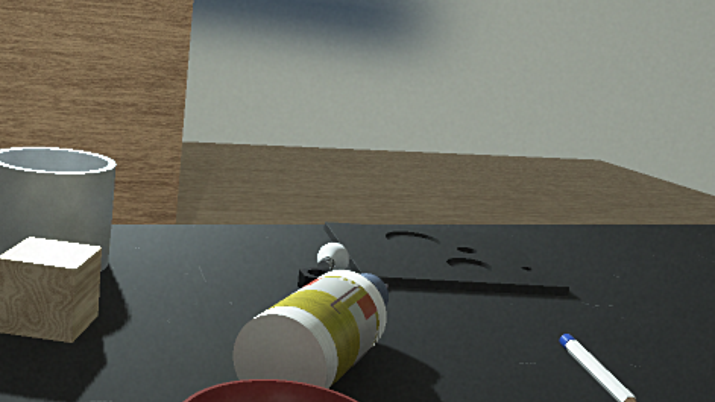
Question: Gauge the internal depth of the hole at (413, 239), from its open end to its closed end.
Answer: About 4 millimeters.

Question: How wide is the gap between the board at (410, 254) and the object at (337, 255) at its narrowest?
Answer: About 8 millimeters.

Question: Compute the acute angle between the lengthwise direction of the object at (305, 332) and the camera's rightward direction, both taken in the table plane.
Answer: About 69 degrees.

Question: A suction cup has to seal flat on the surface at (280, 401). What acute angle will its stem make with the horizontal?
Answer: About 21 degrees.

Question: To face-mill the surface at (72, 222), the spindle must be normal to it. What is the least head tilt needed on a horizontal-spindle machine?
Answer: About 1 degree.

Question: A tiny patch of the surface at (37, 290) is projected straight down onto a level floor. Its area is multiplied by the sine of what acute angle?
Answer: About 0 degrees.

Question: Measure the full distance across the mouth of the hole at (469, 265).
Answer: About 41 millimeters.

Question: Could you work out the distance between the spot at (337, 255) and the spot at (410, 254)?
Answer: About 99 millimeters.

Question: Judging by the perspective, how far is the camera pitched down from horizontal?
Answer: About 13 degrees.

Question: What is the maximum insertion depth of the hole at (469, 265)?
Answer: About 4 millimeters.

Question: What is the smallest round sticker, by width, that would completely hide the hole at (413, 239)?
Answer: About 54 millimeters.

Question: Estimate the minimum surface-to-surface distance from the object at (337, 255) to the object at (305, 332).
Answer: About 90 millimeters.

